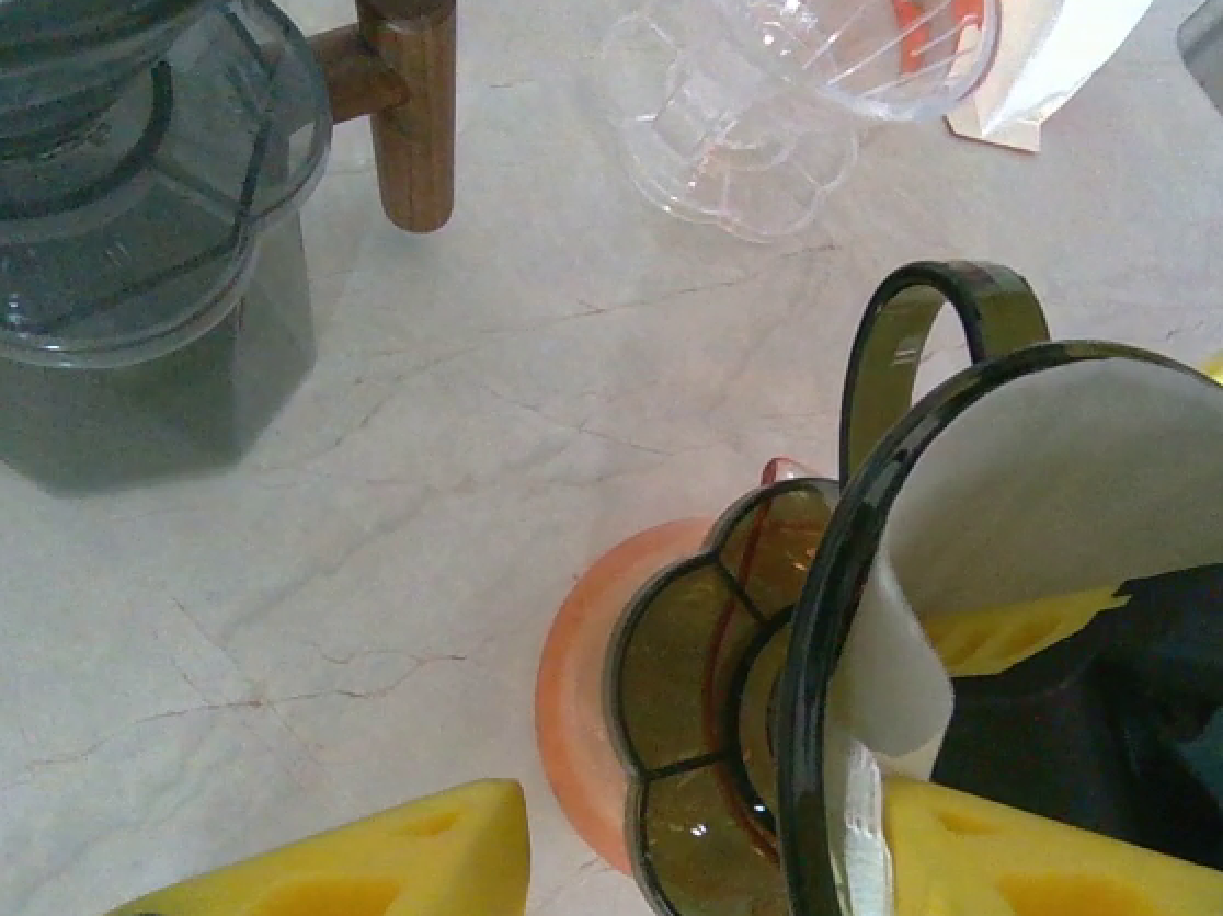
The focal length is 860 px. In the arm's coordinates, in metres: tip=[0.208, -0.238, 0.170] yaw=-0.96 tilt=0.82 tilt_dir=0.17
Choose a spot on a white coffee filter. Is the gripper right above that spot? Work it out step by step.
White coffee filter: pixel (1075, 478)
Going straight down, the gripper lands at: (452, 776)
Error right in the picture ≈ 0.052 m
Error up in the picture ≈ 0.043 m
Picture right, in the arm's axes = (cos(yaw), sin(yaw)) = (cos(-0.96), sin(-0.96)) = (0.574, -0.819)
Picture up, in the arm's axes = (-sin(yaw), cos(yaw)) = (0.819, 0.574)
Move = error right * picture right + error up * picture up = 0.052 * (0.574, -0.819) + 0.043 * (0.819, 0.574) = (0.065, -0.018) m
Target = tip + move = (0.208, -0.238) + (0.065, -0.018) = (0.273, -0.256) m
Length of the move = sqrt(0.065^2 + (-0.018)^2) = 0.067 m
Lined up (within 0.02 m)? 0.067 >= 0.02, so no
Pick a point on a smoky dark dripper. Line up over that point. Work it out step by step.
Smoky dark dripper: pixel (823, 632)
Going straight down, the gripper lands at: (452, 776)
Error right in the picture ≈ 0.009 m
Error up in the picture ≈ 0.020 m
Picture right, in the arm's axes = (cos(yaw), sin(yaw)) = (cos(-0.96), sin(-0.96)) = (0.574, -0.819)
Picture up, in the arm's axes = (-sin(yaw), cos(yaw)) = (0.819, 0.574)
Move = error right * picture right + error up * picture up = 0.009 * (0.574, -0.819) + 0.020 * (0.819, 0.574) = (0.022, 0.004) m
Target = tip + move = (0.208, -0.238) + (0.022, 0.004) = (0.230, -0.234) m
Length of the move = sqrt(0.022^2 + 0.004^2) = 0.022 m
Lined up already (within 0.02 m)? 0.022 >= 0.02, so no
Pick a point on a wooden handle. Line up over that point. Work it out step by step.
Wooden handle: pixel (406, 82)
Going straight down, the gripper lands at: (452, 776)
Error right in the picture ≈ -0.033 m
Error up in the picture ≈ 0.144 m
Picture right, in the arm's axes = (cos(yaw), sin(yaw)) = (cos(-0.96), sin(-0.96)) = (0.574, -0.819)
Picture up, in the arm's axes = (-sin(yaw), cos(yaw)) = (0.819, 0.574)
Move = error right * picture right + error up * picture up = -0.033 * (0.574, -0.819) + 0.144 * (0.819, 0.574) = (0.099, 0.110) m
Target = tip + move = (0.208, -0.238) + (0.099, 0.110) = (0.307, -0.128) m
Length of the move = sqrt(0.099^2 + 0.110^2) = 0.148 m
Lined up already (within 0.02 m)? 0.148 >= 0.02, so no
